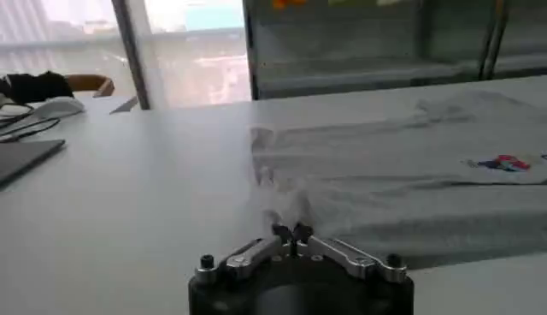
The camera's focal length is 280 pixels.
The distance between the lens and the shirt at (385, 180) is 31.3 cm.
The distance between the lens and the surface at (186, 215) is 28.9 cm.
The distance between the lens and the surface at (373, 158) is 36.5 cm.
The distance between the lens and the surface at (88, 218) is 29.3 cm.
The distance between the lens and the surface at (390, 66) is 133.1 cm.
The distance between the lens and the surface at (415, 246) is 22.1 cm.
